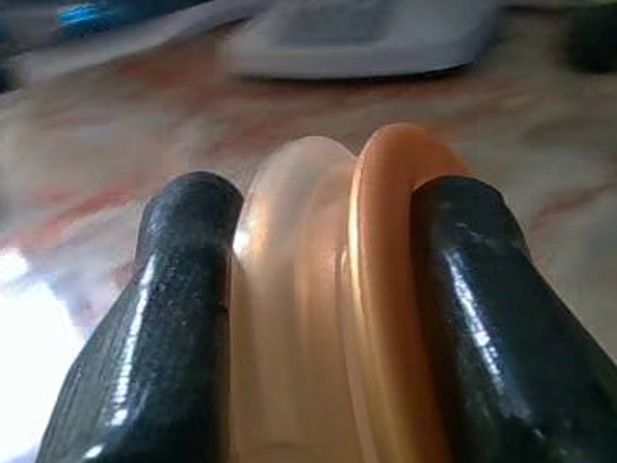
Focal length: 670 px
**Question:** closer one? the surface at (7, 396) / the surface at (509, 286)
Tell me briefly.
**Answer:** Closer: the surface at (509, 286)

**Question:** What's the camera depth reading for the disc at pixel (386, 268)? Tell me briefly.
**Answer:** Depth: 7.9 centimeters.

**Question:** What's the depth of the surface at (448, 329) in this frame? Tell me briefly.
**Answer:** About 7.0 centimeters.

